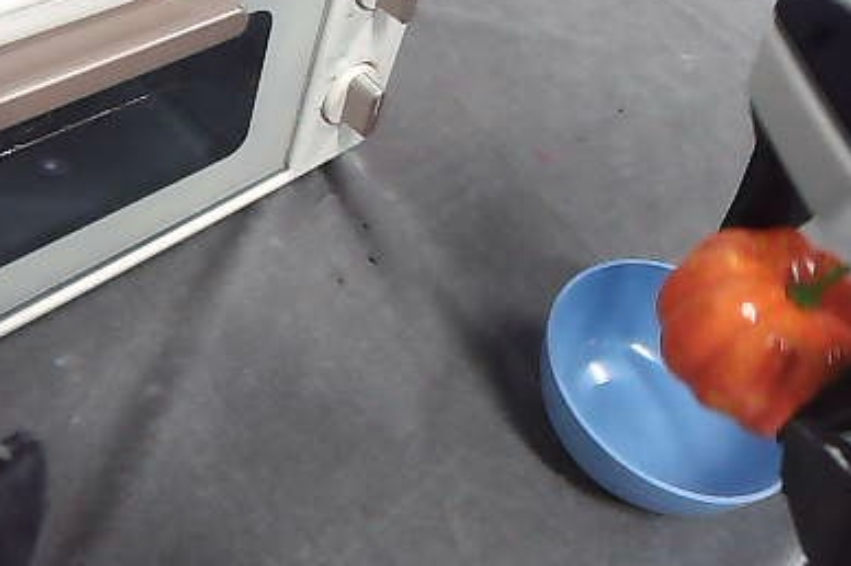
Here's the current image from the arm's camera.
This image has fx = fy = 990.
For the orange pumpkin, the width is 5.9 cm.
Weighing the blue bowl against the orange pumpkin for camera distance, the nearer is the orange pumpkin.
